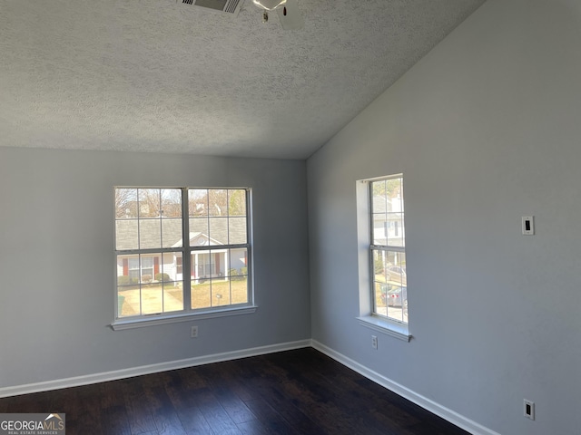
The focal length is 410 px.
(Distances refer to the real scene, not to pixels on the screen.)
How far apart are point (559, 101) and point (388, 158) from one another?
1478 millimetres

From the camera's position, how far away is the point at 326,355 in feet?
15.1

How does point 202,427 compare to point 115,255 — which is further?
point 115,255

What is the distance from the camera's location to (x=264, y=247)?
4.76 m

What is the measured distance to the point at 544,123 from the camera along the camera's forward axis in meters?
2.37

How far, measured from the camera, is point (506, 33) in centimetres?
258

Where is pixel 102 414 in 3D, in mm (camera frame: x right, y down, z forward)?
(-1526, 1600, 3285)

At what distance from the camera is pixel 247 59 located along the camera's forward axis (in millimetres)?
2951

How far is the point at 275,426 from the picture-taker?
3059 millimetres

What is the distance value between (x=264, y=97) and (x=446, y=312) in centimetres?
228

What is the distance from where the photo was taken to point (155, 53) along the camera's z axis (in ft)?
9.02

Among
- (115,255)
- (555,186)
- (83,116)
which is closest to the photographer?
(555,186)

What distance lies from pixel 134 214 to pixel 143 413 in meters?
1.93

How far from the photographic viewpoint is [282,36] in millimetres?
2771

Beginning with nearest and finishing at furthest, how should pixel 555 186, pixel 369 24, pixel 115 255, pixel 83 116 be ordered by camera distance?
pixel 555 186 < pixel 369 24 < pixel 83 116 < pixel 115 255

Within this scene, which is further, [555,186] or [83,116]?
[83,116]

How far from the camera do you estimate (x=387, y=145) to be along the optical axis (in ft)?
11.9

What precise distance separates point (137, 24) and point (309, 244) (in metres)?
3.18

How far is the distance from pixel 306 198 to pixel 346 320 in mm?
1567

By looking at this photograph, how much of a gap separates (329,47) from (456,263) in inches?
71.9

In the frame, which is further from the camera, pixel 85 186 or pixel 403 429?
pixel 85 186

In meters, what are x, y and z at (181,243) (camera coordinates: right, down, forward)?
(-1.20, 0.28, 4.43)

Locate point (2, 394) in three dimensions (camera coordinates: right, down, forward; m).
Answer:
(-2.56, 1.58, 3.61)
